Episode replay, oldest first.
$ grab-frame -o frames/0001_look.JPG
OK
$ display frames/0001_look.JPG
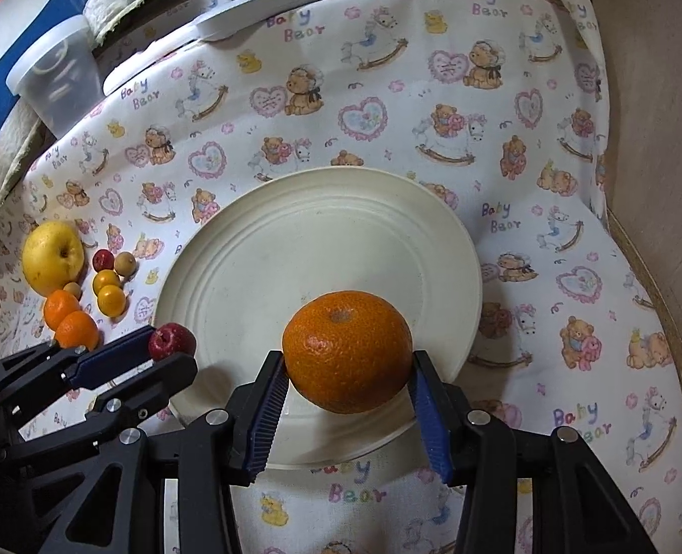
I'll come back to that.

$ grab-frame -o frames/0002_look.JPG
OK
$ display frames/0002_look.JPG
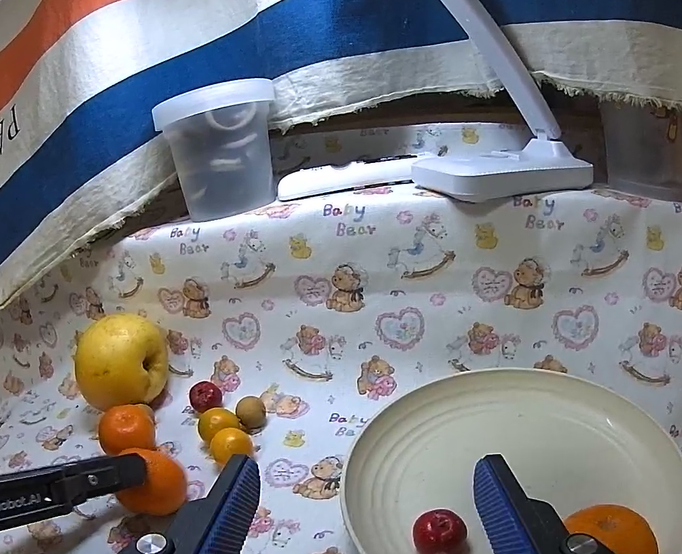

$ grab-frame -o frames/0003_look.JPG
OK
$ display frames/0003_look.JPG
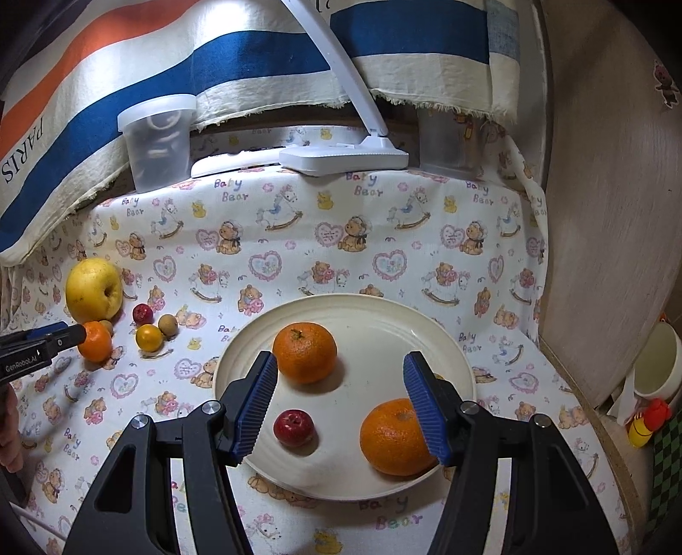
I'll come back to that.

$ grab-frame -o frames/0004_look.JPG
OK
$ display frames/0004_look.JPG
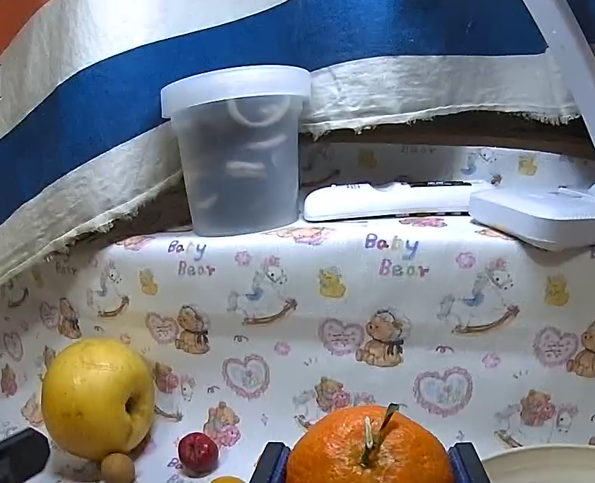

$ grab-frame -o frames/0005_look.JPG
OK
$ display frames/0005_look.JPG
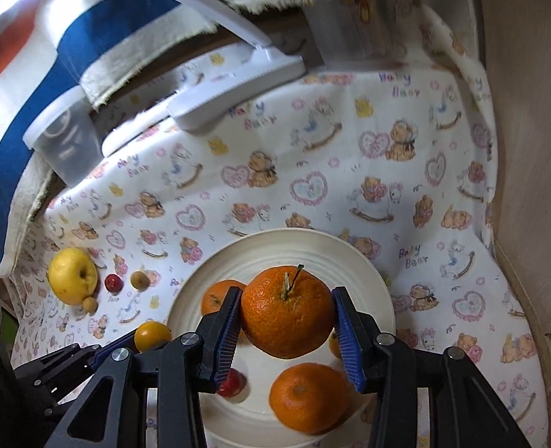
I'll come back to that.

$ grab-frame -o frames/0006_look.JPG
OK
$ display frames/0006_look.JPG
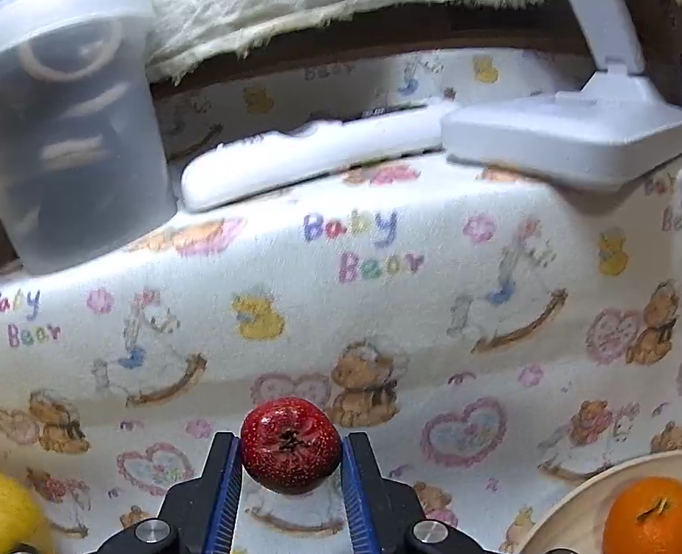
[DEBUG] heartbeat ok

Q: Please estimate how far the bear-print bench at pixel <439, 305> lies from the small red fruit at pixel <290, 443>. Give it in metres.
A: ~0.07 m.
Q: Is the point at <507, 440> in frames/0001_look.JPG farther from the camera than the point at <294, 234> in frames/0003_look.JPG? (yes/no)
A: No.
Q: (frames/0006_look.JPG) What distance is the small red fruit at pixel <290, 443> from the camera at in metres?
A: ~0.11 m.
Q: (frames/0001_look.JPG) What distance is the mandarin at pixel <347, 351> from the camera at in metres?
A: ~0.10 m.
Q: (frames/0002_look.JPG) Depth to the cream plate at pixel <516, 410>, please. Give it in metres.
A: ~0.25 m.
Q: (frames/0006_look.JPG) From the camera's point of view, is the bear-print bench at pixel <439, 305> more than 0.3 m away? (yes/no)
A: No.
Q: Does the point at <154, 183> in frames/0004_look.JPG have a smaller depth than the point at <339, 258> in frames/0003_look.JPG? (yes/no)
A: No.
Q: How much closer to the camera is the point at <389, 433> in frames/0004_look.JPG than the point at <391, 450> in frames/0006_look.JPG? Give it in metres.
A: 0.08 m.
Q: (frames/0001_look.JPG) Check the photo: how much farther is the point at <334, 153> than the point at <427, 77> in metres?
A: ~0.05 m.
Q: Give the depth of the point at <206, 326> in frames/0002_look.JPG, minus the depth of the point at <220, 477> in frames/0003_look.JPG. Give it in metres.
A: 0.30 m.
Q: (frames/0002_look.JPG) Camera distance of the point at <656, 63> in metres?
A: ~0.17 m.
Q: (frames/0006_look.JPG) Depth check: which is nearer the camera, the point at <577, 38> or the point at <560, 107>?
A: The point at <560, 107>.
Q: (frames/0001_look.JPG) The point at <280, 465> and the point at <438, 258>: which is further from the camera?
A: The point at <438, 258>.
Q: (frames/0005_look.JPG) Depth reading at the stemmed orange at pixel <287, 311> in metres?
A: ~0.09 m.
